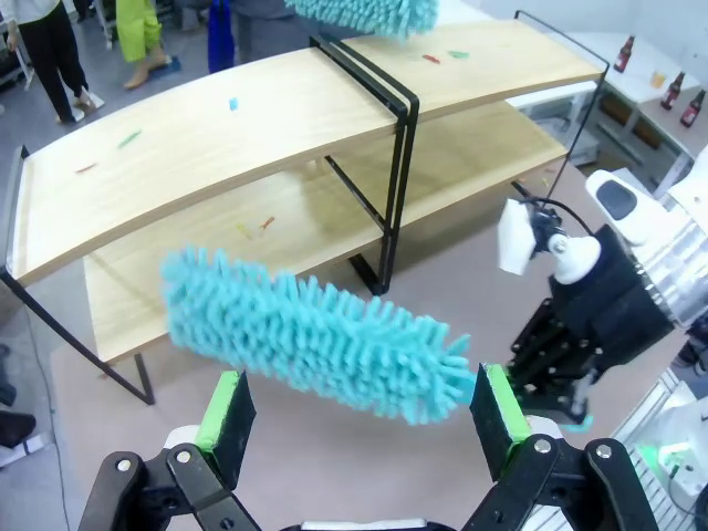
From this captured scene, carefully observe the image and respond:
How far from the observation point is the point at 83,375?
0.564 m

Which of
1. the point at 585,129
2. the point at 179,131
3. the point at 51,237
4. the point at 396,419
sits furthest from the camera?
the point at 585,129

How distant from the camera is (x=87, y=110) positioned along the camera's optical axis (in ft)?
6.847

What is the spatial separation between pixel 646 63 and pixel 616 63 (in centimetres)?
39.9

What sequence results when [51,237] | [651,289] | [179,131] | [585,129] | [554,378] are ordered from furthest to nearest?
[585,129]
[179,131]
[51,237]
[554,378]
[651,289]

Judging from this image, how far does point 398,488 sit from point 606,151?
251.7cm

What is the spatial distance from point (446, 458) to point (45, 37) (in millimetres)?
2516

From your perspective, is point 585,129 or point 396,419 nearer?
point 396,419

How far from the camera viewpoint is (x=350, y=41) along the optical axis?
47.3 centimetres

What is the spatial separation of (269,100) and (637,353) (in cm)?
41.4

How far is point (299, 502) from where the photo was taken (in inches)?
19.06

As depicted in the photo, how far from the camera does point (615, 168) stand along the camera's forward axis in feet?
6.752

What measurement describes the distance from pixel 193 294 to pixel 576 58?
0.639m

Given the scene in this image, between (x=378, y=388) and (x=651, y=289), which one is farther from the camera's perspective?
(x=378, y=388)

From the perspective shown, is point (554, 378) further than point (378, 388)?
No

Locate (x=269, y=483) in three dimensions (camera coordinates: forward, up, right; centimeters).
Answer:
(49.7, -29.6, -11.8)

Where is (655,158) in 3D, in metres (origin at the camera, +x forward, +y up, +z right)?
(2.186, 0.797, 2.131)

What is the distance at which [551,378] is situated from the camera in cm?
26.4

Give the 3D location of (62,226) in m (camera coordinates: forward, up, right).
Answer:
(0.302, 0.042, -0.270)

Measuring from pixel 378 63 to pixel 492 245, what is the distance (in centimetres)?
41.8

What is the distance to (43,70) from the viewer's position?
1560mm

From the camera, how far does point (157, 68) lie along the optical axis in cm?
237.7

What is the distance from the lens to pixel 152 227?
534mm
